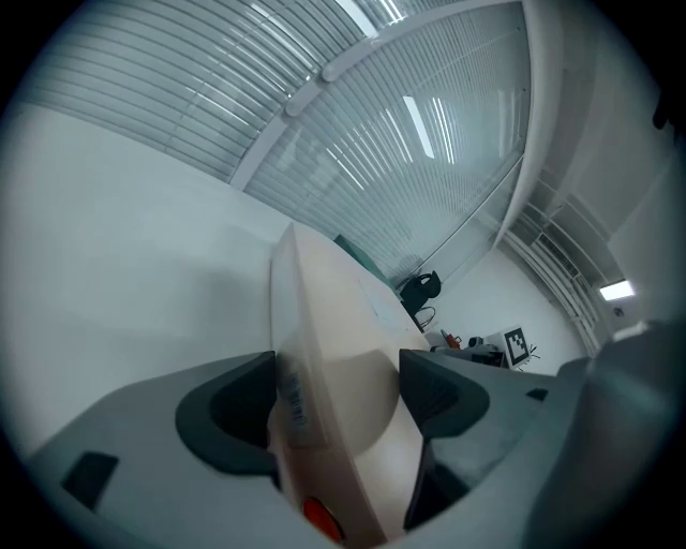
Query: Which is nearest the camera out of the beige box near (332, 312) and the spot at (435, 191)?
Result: The beige box near (332, 312) is nearer.
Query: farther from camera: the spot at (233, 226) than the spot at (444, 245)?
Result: No.
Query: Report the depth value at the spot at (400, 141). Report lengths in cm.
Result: It's roughly 37.0 cm from the lens.
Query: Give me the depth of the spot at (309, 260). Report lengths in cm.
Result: Approximately 11.9 cm.
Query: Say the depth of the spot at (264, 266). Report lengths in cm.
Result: The camera is 19.4 cm from the spot at (264, 266).
